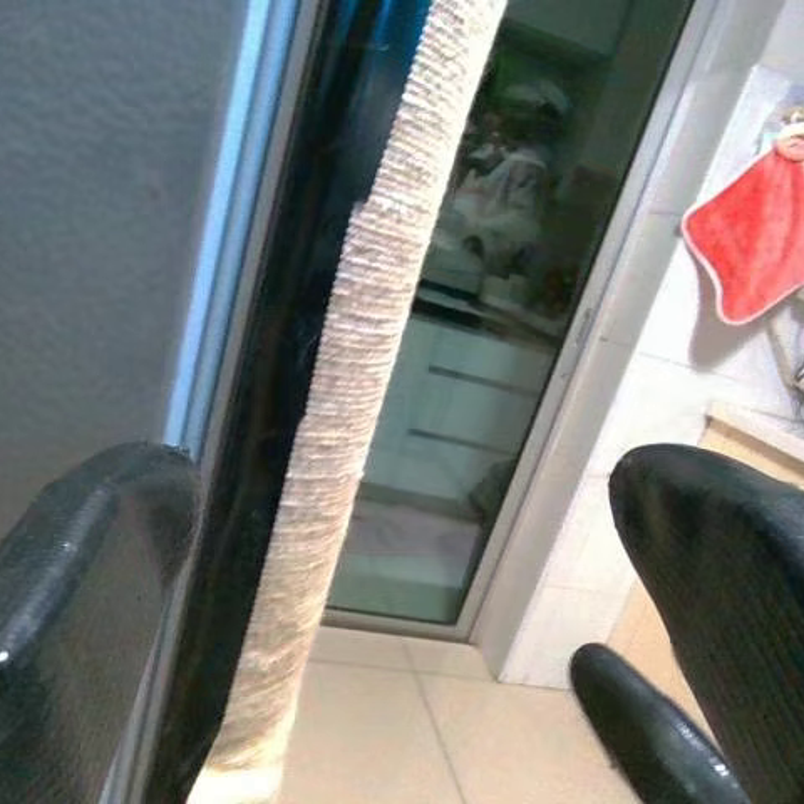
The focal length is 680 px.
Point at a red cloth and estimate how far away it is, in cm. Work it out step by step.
Location: (752, 235)
Edge pixels: (725, 188), (796, 288)
Span in the image = √((796 − 725)² + (288 − 188)²) = 123 px
Physical span ≈ 20.7 cm
Distance = focal length × physical span / span in the image = 680 × 20.7 / 123 = 114.4 cm
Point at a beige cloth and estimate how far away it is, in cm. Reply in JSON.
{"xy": [387, 238], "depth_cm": 12.2}
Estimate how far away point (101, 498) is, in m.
0.07
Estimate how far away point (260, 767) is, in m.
0.18
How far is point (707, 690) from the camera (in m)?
0.08
